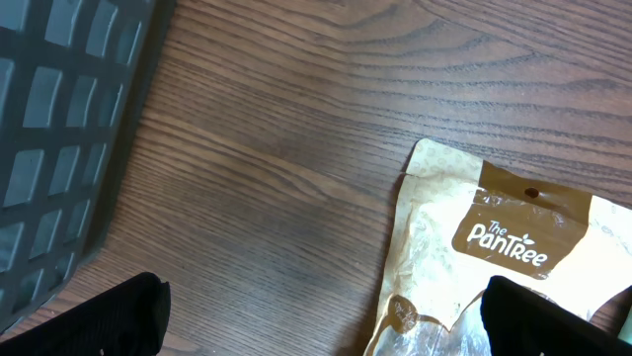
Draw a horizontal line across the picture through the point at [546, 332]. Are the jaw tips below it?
No.
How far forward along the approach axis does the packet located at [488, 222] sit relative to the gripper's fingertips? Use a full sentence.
To be level with the packet located at [488, 222], the gripper must still advance 0.097m.
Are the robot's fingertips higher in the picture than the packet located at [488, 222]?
No.
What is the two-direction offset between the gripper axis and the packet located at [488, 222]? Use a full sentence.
To center the packet located at [488, 222] on the tool axis, the gripper moves 0.108m to the right and 0.040m down.
